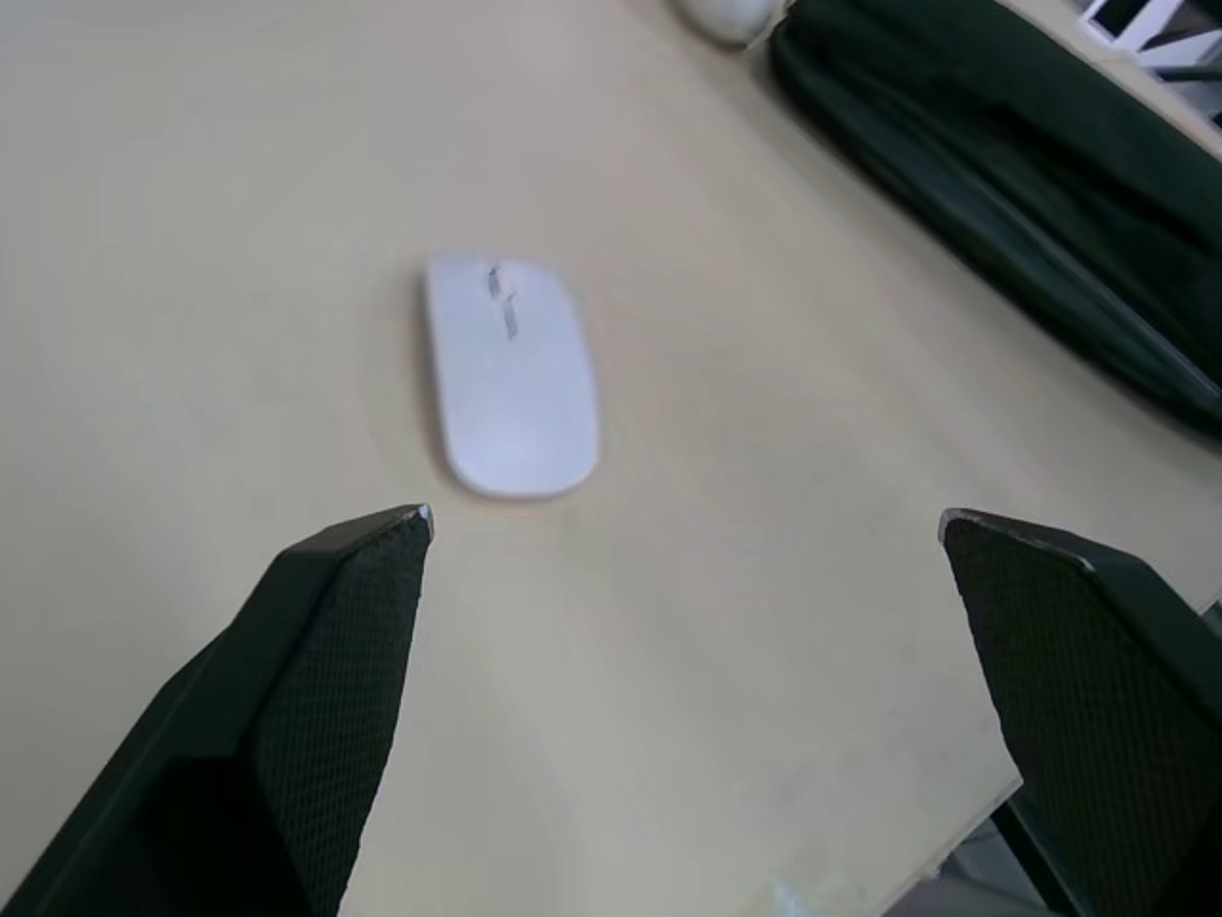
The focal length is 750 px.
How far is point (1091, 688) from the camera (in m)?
0.071
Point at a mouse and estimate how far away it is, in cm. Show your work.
Location: (510, 375)
Endpoints: (433, 383), (591, 364)
Apparent size = √((591 - 433)² + (383 - 364)²) = 159 px
Real size ≈ 5.9 cm
Depth = focal length × real size / apparent size = 750 × 5.9 / 159 = 27.8 cm
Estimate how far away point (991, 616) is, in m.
0.090
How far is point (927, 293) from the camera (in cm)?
38.7
